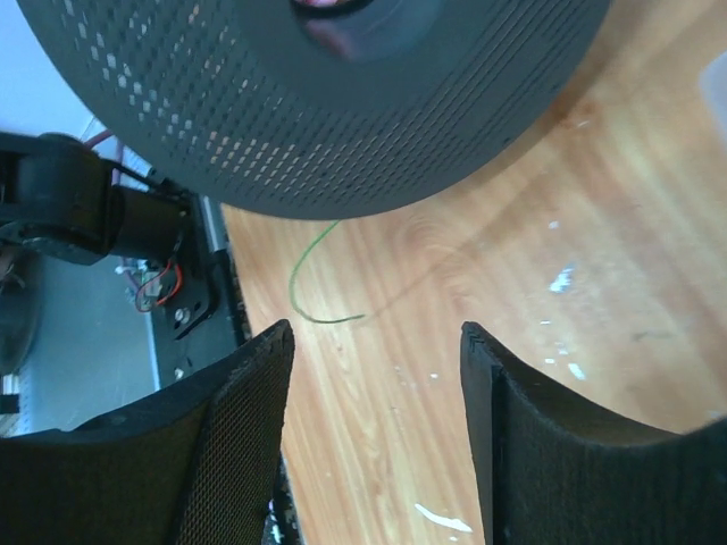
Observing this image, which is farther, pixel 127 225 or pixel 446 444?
pixel 127 225

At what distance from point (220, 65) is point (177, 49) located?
0.01 meters

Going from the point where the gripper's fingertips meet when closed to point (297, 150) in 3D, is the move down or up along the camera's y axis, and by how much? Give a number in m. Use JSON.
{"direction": "up", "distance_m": 0.064}

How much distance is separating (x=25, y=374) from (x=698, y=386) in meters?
0.84

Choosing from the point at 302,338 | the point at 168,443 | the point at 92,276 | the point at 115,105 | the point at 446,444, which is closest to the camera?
the point at 168,443

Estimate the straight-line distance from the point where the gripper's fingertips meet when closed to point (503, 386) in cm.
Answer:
6.0

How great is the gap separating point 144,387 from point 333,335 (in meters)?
0.26

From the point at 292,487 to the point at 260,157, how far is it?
0.786ft

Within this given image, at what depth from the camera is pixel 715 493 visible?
3.5 cm

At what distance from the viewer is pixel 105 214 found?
1.332 feet

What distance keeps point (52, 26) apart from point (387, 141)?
113 mm

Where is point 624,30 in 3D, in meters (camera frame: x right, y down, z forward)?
(0.125, -0.116, 0.223)

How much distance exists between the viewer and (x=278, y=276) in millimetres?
376

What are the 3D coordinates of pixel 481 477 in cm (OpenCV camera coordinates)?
(2.9, 5.0, 11.6)

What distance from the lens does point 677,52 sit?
0.675ft

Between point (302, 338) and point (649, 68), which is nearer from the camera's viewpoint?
point (649, 68)

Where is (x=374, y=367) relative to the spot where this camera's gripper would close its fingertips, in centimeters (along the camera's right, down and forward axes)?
(0.2, 3.9, 15.0)

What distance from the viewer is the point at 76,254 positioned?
15.77 inches

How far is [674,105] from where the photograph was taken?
0.668 ft

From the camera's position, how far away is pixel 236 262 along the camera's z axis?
0.42 m

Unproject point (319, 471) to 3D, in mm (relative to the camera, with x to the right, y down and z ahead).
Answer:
(-28, 128, 317)

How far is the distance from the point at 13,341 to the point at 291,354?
2.604ft

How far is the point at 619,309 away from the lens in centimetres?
20.8

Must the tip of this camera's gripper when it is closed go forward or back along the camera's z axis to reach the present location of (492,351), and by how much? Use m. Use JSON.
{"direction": "back", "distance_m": 0.033}

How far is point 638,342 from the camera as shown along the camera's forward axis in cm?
20.1

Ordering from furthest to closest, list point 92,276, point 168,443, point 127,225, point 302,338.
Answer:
point 92,276
point 127,225
point 302,338
point 168,443
